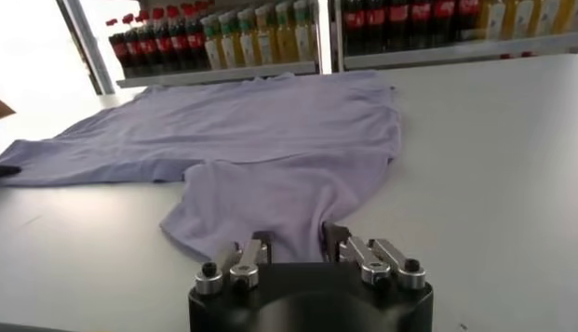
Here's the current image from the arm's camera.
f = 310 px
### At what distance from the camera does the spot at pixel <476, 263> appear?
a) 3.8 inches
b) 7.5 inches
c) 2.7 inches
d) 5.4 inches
b

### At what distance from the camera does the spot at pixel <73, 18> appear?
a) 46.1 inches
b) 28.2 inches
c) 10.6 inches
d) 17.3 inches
a

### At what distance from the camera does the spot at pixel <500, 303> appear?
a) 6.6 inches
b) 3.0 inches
a

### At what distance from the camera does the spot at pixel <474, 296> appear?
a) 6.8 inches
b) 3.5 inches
a

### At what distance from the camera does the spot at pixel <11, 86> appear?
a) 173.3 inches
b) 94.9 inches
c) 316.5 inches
b

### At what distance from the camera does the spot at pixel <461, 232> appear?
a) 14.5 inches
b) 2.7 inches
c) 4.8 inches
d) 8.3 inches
d

